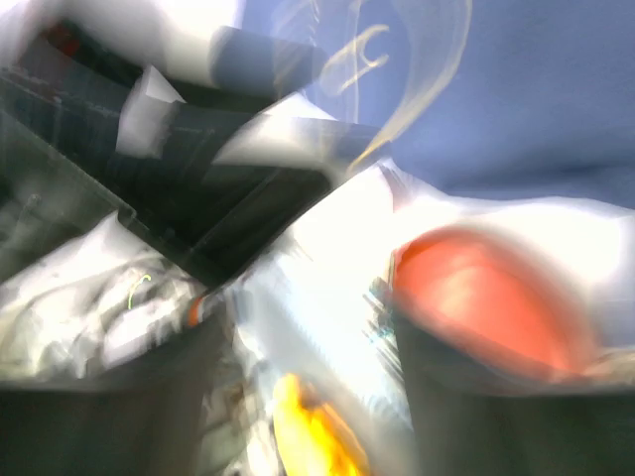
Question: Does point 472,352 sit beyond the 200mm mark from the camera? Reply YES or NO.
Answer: NO

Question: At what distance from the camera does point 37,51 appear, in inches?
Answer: 6.2in

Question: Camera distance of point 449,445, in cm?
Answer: 8.7cm

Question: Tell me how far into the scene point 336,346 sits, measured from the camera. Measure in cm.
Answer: 48.3cm

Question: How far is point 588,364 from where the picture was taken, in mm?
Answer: 208mm

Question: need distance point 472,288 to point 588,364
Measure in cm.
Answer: 7.7cm

